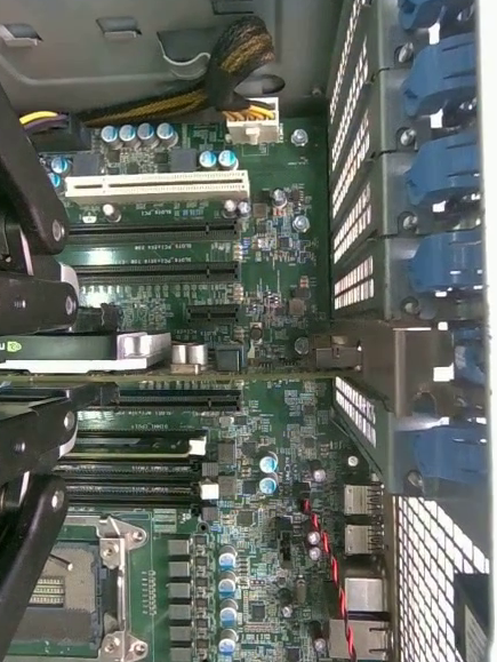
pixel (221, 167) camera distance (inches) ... 8.4
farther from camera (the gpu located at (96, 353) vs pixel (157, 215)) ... pixel (157, 215)
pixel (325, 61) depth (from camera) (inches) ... 7.2
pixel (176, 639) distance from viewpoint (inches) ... 8.4
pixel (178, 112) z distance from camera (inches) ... 8.1
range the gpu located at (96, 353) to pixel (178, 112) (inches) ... 5.0
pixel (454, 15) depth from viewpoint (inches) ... 3.9
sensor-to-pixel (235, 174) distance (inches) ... 8.1
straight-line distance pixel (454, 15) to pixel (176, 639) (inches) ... 10.2
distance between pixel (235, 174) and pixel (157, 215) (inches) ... 1.7
